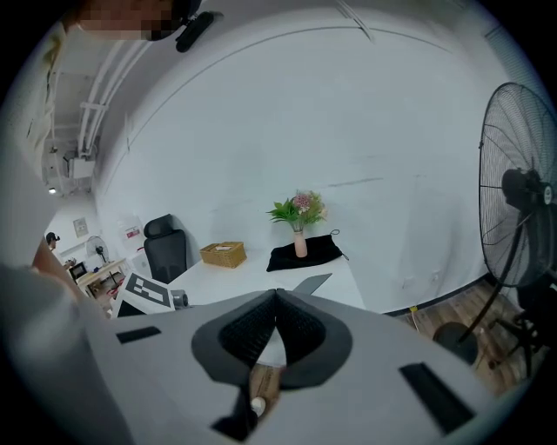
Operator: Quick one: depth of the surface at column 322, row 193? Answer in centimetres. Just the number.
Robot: 63.7
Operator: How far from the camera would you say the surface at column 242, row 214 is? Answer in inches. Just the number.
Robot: 30.4
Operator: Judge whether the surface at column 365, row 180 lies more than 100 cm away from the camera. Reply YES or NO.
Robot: NO.
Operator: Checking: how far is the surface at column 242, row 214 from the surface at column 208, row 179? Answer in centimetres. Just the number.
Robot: 32.3
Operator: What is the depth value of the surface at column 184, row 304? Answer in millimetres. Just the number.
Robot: 141
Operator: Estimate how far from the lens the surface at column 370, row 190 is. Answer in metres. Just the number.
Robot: 0.573
